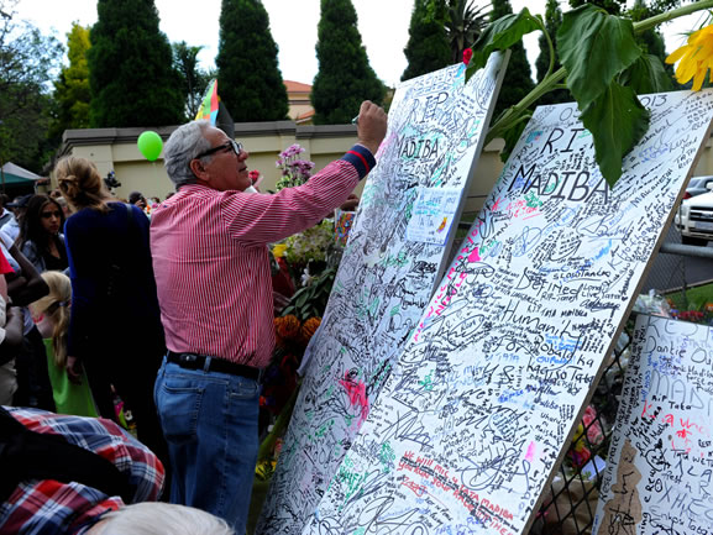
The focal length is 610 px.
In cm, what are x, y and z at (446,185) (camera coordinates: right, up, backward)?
(31, 28, -211)

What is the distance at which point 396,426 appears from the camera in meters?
1.80

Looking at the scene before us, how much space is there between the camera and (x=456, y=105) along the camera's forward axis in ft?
7.39

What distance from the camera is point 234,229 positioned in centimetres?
223

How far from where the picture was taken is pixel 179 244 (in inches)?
91.0

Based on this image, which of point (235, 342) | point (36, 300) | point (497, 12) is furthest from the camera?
point (497, 12)

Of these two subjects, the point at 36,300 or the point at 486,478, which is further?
the point at 36,300

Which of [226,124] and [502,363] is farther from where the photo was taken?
[226,124]

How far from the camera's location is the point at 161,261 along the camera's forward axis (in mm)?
2396

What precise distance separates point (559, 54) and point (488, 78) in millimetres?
402

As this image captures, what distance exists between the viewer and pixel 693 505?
144 cm

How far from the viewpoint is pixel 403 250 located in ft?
7.44

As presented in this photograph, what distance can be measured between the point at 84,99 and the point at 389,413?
116 ft

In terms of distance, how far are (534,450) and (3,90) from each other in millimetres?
23962

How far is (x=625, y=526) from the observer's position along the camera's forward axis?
156 cm

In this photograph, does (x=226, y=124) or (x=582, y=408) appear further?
(x=226, y=124)

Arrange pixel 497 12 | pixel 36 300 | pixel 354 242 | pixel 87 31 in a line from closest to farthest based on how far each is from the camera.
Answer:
pixel 354 242 < pixel 36 300 < pixel 497 12 < pixel 87 31

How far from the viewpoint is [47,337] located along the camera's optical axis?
3795mm

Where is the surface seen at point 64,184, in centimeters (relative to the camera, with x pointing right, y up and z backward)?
(-153, 44, -322)

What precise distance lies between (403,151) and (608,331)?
1.25 meters

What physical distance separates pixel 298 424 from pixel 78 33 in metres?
38.3

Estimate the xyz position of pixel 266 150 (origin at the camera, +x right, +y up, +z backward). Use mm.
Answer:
(-2484, 3233, -16883)

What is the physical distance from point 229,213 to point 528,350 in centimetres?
118
